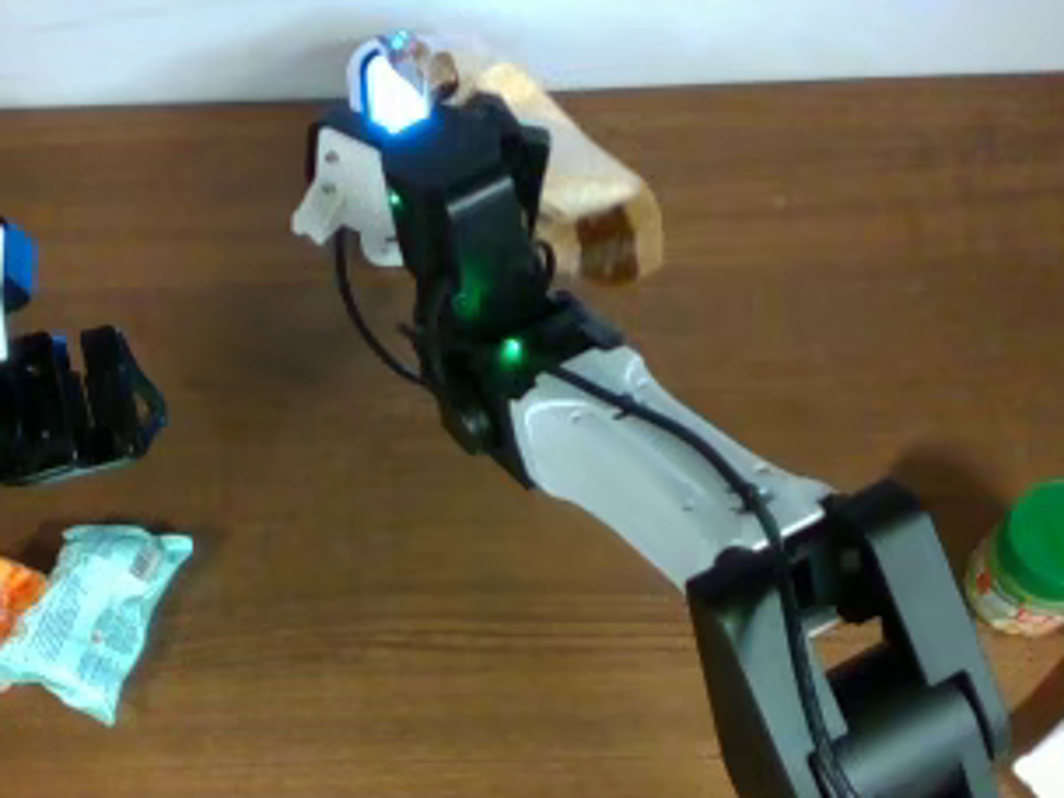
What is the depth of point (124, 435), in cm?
76.6
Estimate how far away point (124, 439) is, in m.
0.766
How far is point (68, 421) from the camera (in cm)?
75.3
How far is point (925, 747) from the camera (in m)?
0.589
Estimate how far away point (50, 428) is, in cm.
75.6
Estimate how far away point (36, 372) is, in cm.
75.8
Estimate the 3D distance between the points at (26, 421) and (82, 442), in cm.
2.9
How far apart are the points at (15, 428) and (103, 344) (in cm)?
6.1
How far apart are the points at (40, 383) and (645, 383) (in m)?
0.284
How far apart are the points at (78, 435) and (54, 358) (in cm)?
3.8
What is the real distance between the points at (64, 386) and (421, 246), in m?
0.182
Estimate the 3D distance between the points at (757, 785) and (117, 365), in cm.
36.2
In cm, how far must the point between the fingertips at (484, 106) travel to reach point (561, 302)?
20.6
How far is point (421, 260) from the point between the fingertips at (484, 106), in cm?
21.1
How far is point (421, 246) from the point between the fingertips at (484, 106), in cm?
21.4
